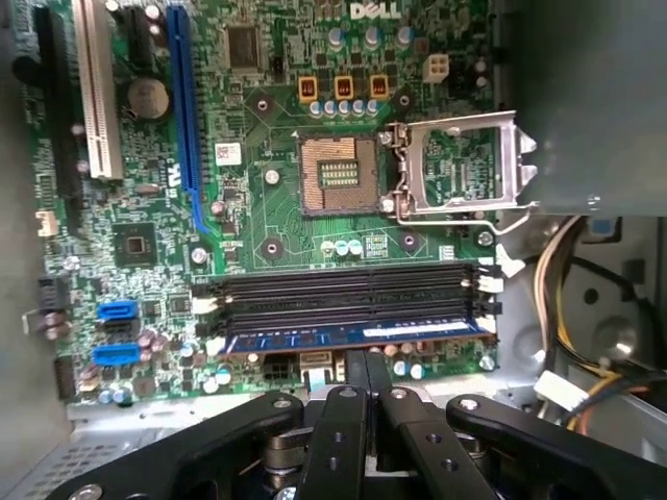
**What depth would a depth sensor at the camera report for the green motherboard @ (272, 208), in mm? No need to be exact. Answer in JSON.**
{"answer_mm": 221}

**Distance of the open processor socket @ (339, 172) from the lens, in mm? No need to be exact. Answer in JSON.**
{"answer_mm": 220}

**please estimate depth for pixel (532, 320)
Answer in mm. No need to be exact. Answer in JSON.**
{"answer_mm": 249}

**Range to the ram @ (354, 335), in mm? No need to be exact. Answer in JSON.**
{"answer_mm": 211}

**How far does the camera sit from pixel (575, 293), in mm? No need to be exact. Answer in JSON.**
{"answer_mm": 248}

